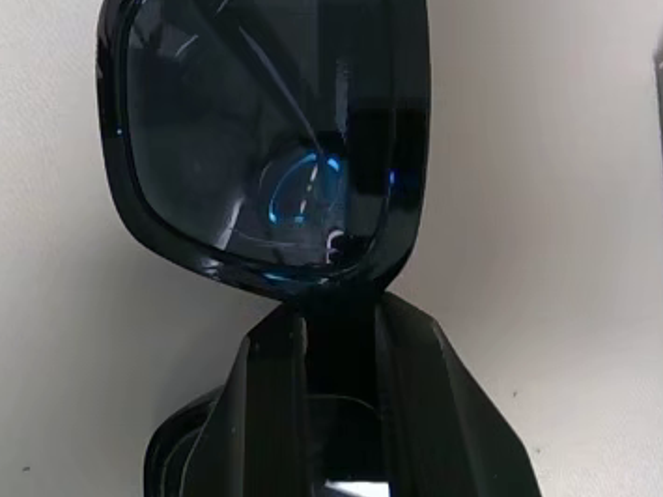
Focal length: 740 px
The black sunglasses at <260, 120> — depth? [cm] About 12.0 cm
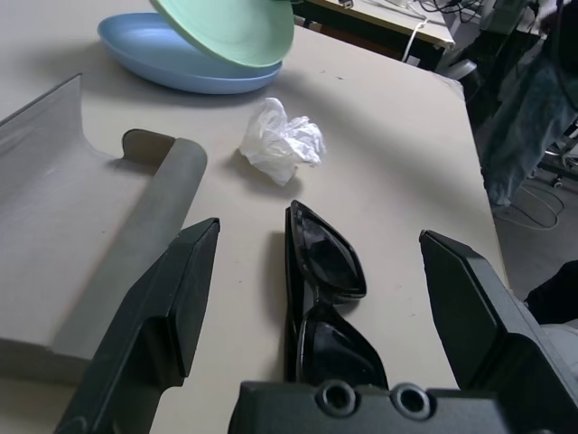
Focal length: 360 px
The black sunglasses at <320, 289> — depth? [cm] About 17.5 cm
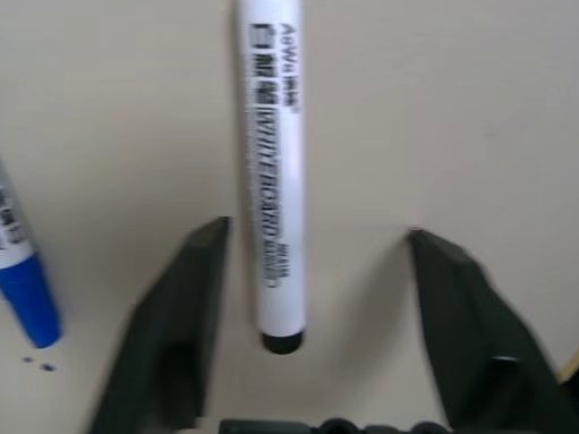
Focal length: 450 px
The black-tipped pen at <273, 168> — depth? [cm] About 11.8 cm
